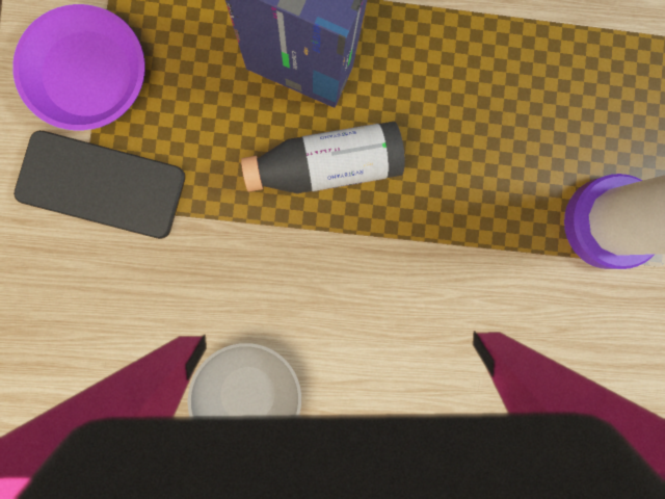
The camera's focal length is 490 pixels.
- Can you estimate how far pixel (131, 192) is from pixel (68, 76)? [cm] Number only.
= 12.4
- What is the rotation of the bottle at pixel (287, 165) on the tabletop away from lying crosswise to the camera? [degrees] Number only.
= 11
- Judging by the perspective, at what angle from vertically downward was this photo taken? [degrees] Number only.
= 4
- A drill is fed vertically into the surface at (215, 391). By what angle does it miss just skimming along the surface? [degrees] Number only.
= 60
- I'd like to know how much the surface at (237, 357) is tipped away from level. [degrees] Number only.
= 38
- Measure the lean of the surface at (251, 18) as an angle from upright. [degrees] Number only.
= 0
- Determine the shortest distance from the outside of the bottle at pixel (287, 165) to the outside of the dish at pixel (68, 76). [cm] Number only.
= 11.1
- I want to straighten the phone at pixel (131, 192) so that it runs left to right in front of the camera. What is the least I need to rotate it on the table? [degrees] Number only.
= 15
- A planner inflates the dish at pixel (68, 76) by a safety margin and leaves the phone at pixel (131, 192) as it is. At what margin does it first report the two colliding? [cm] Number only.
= 1.1
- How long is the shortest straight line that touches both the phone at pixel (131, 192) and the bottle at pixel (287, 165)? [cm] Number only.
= 5.7
